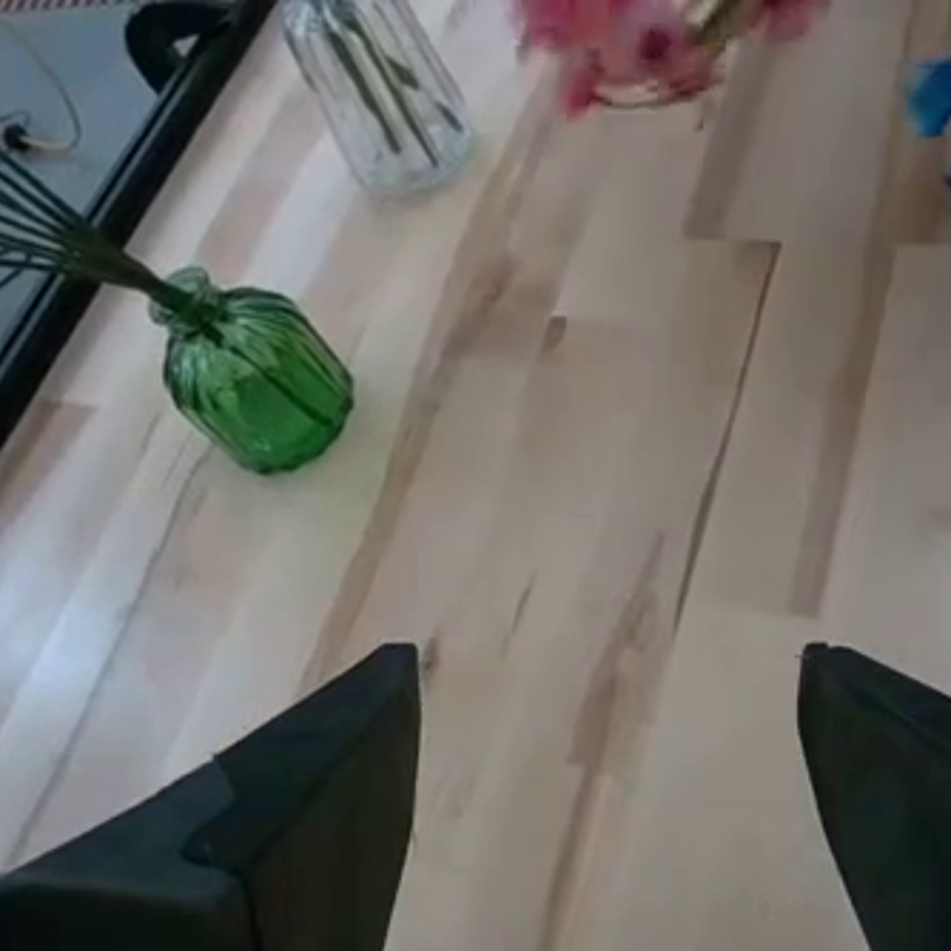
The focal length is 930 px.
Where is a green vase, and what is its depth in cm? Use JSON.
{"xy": [257, 382], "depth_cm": 36.1}
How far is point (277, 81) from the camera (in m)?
0.54
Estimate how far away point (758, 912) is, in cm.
25.9
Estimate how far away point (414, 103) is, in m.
0.42
